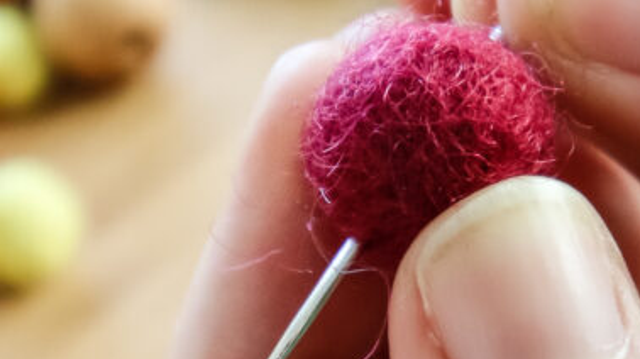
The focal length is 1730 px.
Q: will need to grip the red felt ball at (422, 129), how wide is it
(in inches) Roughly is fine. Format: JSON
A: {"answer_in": 1}
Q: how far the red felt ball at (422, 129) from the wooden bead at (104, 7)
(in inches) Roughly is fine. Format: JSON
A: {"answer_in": 4}
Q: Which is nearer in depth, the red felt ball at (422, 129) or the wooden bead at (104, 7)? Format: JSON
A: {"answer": "red felt ball"}
